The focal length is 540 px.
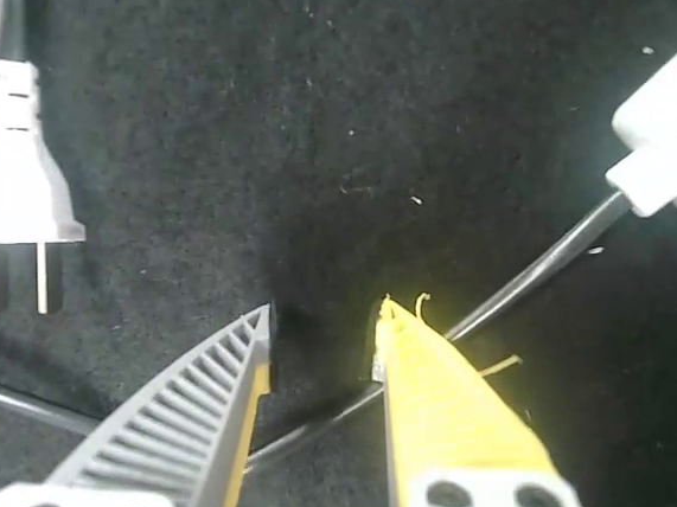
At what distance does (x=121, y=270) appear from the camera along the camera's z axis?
12.4cm

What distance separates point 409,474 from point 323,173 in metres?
0.065

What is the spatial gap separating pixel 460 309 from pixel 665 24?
0.071 metres

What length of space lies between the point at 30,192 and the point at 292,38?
0.062m

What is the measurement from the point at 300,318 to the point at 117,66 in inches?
2.65

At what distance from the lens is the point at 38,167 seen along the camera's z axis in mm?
110

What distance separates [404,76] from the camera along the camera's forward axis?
0.369 ft

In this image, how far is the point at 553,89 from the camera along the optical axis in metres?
0.112

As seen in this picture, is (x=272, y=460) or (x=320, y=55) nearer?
(x=320, y=55)

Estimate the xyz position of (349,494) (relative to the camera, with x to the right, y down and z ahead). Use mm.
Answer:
(3, 60, 135)

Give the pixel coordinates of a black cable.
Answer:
[532, 283]

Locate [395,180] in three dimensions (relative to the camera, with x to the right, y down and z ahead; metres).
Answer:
(0.012, -0.016, 0.117)

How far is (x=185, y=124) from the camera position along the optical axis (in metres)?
0.116

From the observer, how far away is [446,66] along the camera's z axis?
0.112 metres

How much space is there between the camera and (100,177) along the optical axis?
119mm

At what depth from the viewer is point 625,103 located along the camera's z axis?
10.2 centimetres

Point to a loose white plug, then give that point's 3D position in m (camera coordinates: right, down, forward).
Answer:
[17,169], at (-0.065, -0.017, 0.108)

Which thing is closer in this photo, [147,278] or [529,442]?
[529,442]

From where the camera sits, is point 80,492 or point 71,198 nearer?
point 80,492
